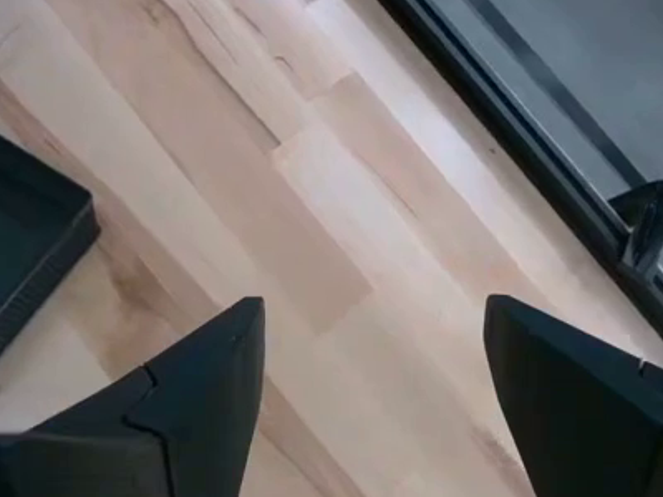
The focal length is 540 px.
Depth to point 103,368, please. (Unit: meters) Roughly 0.249 meters
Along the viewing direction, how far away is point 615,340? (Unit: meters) Roughly 0.343 meters
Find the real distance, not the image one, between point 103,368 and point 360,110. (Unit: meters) Roughly 0.205 meters
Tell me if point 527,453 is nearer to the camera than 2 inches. No
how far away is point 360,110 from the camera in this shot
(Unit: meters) Roughly 0.334 meters
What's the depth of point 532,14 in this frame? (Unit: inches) Roughly 66.0 inches
